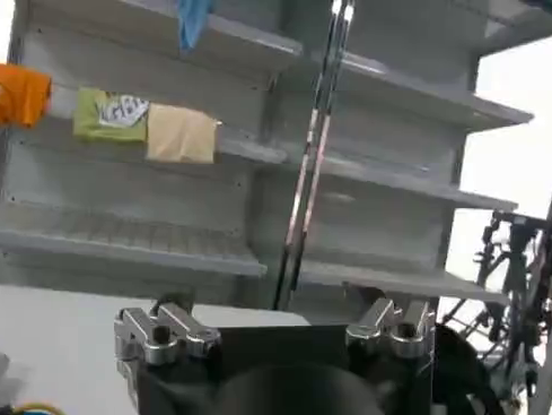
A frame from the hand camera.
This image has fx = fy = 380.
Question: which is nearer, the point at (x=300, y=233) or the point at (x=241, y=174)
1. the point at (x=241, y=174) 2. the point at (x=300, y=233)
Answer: 2

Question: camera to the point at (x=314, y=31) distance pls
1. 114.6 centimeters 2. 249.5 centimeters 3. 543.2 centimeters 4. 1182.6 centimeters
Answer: 1

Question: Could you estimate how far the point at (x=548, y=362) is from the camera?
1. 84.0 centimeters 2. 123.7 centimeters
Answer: 2

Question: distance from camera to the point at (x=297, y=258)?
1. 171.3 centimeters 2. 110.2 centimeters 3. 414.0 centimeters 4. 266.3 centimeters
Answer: 2

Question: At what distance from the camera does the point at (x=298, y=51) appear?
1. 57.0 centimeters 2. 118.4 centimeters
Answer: 2

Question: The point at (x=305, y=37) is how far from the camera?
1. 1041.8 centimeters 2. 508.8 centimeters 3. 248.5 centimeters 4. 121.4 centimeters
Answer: 4

